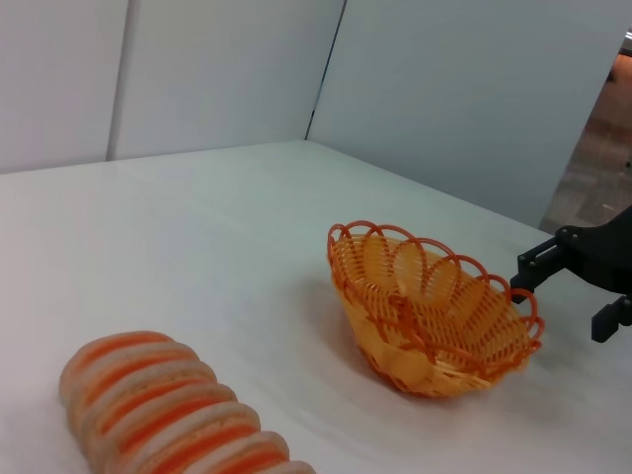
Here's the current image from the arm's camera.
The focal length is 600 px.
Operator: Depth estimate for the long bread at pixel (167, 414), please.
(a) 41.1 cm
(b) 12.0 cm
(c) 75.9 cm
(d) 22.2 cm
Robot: (d) 22.2 cm
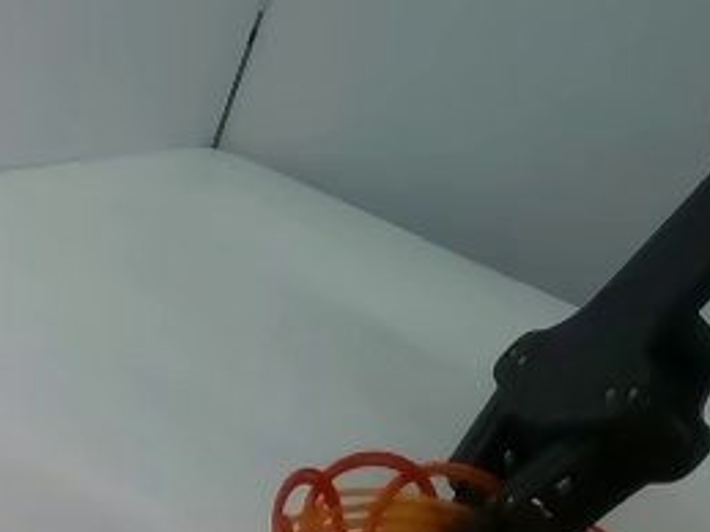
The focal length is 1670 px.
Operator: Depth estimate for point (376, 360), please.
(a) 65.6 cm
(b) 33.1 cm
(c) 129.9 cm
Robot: (a) 65.6 cm
